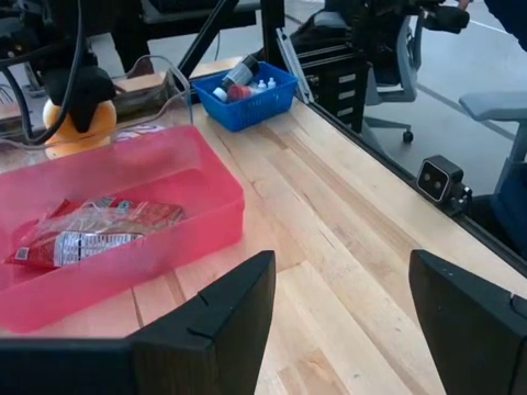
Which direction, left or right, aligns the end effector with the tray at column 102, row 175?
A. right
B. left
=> B.
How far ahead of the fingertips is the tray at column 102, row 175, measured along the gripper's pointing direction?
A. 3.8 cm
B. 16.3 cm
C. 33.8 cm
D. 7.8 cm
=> C.
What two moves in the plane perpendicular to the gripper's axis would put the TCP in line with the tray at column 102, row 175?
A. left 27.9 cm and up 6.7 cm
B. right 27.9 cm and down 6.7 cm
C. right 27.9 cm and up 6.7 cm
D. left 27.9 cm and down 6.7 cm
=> D.
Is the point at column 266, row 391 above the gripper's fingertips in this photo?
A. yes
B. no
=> B.
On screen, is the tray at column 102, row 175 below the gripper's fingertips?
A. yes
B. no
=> B.
